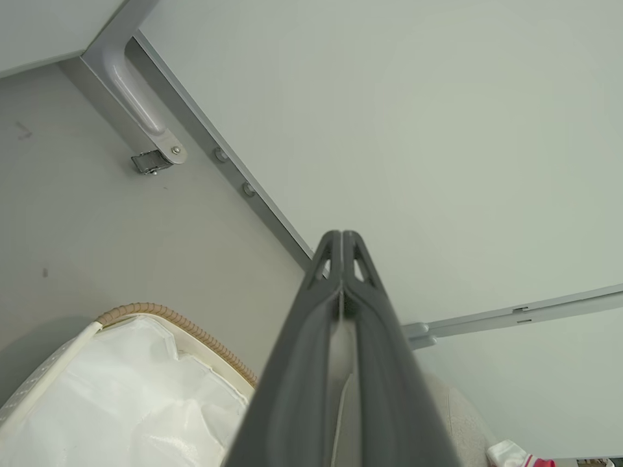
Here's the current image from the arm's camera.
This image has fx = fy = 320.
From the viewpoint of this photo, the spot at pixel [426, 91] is 500mm away.
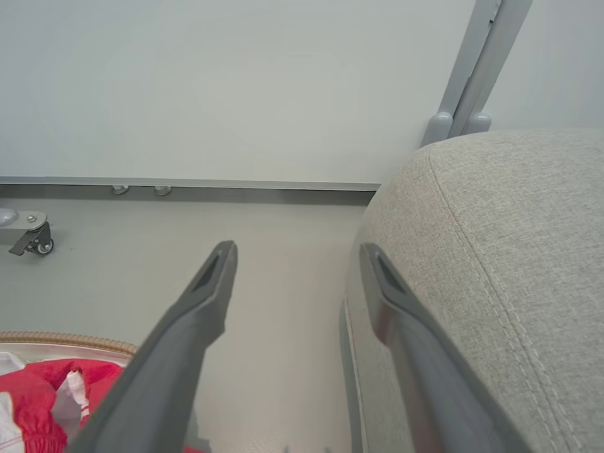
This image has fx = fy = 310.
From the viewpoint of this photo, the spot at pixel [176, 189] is 721mm away.
